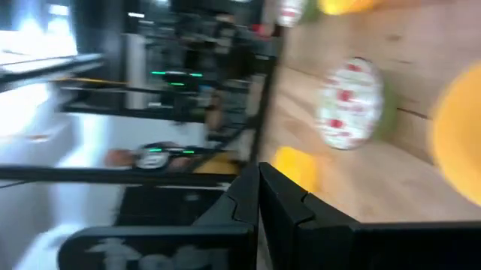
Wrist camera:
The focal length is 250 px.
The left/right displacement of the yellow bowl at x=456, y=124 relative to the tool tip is 6.7in right.
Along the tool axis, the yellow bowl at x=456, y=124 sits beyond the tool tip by 3.8in.
